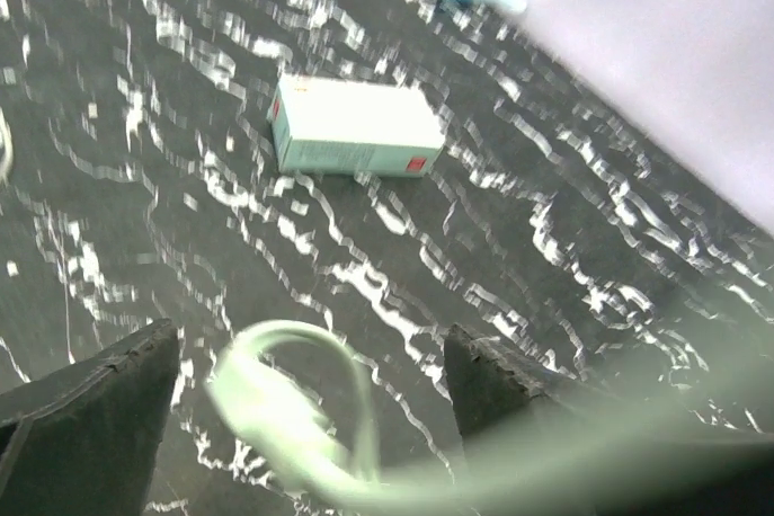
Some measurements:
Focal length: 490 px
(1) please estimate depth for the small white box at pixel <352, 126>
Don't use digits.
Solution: thirty-three centimetres
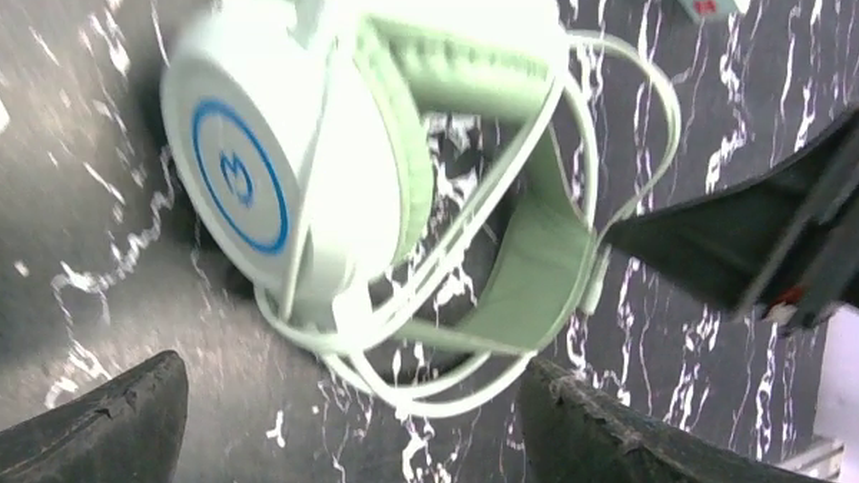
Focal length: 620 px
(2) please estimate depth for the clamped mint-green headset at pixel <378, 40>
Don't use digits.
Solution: seventeen centimetres
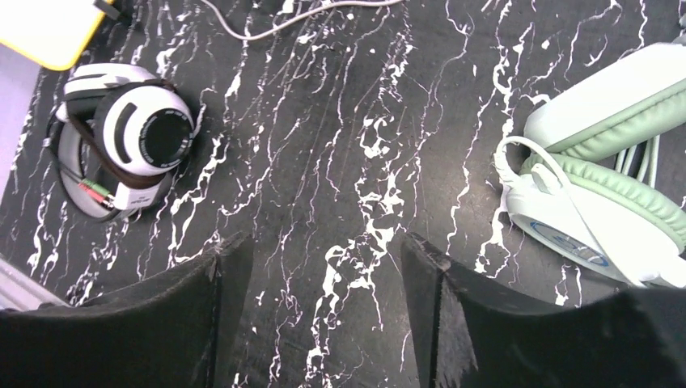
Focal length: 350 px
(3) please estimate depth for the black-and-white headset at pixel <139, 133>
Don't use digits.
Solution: thirty-five centimetres
